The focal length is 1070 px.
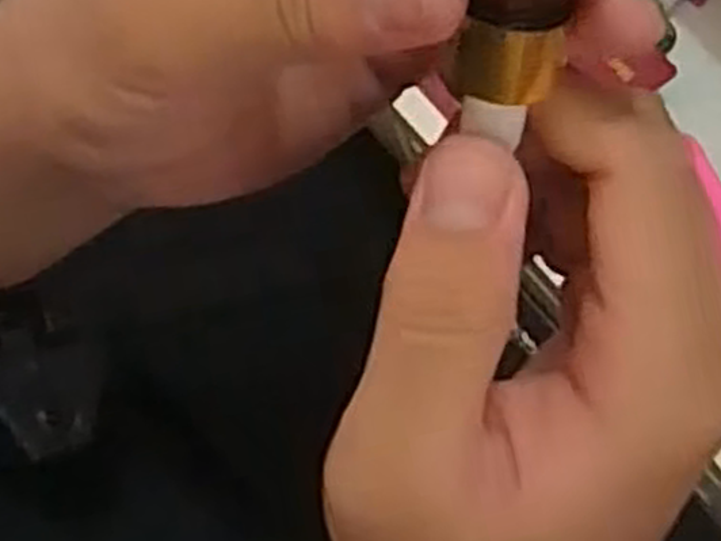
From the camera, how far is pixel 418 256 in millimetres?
178

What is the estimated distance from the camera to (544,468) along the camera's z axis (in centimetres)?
18.2

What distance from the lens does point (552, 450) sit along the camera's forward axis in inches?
7.18

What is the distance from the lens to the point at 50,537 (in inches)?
14.34

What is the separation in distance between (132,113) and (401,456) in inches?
2.99

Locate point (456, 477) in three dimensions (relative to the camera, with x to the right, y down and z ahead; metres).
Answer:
(0.016, 0.033, 0.176)

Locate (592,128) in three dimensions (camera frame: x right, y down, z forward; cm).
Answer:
(3.9, -2.4, 17.5)

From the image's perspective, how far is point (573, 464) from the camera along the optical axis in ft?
0.592

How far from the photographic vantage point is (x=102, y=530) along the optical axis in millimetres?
368

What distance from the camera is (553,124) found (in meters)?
0.179

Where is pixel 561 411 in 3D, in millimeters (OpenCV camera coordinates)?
(34, 24, 183)

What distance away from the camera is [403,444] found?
17.8 centimetres

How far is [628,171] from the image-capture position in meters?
0.174

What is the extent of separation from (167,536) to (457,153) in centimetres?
23.6
